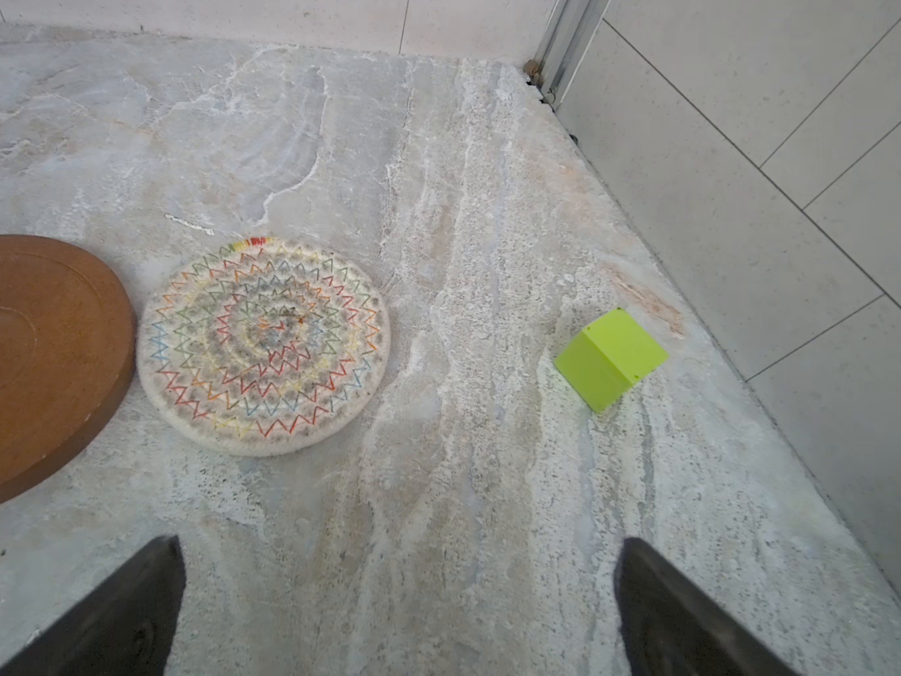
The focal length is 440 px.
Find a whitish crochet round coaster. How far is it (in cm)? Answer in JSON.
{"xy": [264, 346], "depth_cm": 19.6}
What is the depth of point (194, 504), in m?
0.158
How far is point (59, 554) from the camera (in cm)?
14.3
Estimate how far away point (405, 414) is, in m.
0.193
